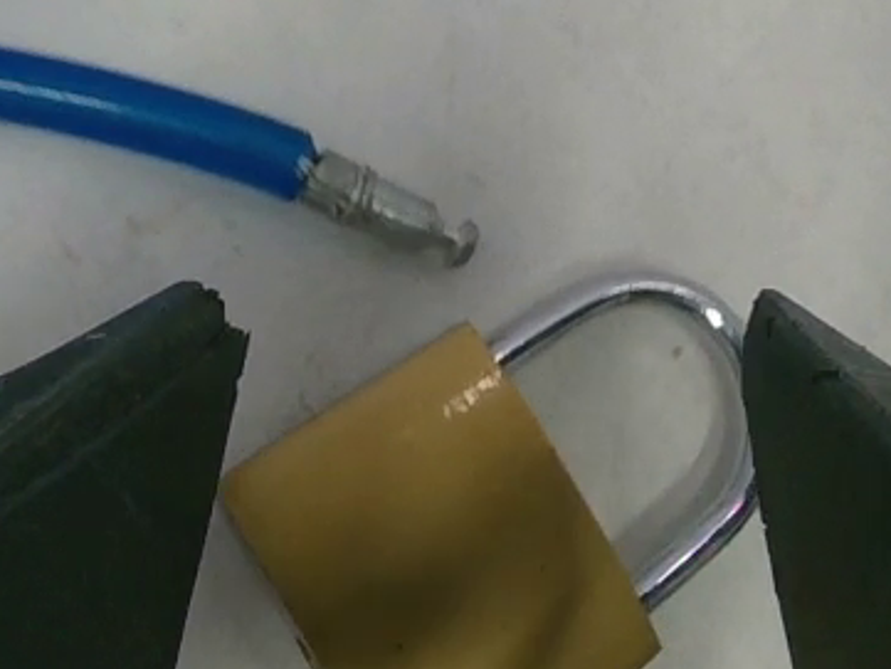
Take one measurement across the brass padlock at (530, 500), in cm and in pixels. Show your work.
True size ≈ 6.6 cm
Edges: (431, 346), (637, 668)
Size in pixels = sqrt((637 - 431)^2 + (668 - 346)^2) = 382 px
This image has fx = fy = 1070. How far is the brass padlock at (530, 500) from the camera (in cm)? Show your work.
Distance = focal length * true size / size in pixels = 1070 * 6.6 / 382 = 18.5 cm
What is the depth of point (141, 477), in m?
0.114
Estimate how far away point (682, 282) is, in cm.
21.6
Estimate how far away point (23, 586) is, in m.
0.088
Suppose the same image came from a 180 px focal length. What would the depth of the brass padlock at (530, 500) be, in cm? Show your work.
Distance = focal length * true size / size in pixels = 180 * 6.6 / 382 = 3.1 cm
